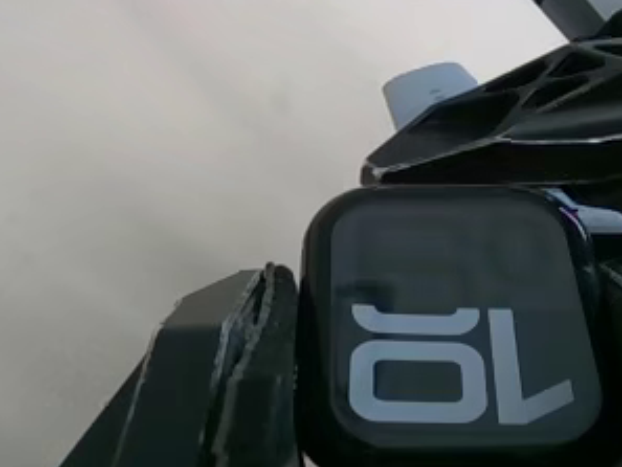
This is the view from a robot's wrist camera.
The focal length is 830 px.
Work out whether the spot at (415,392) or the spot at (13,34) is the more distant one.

the spot at (13,34)

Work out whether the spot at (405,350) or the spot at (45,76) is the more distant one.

the spot at (45,76)

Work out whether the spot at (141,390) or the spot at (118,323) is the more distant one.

the spot at (118,323)

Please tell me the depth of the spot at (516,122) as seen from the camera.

approximately 106 mm

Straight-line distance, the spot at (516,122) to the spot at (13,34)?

approximately 150 mm

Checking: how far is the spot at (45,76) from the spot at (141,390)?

approximately 158 mm

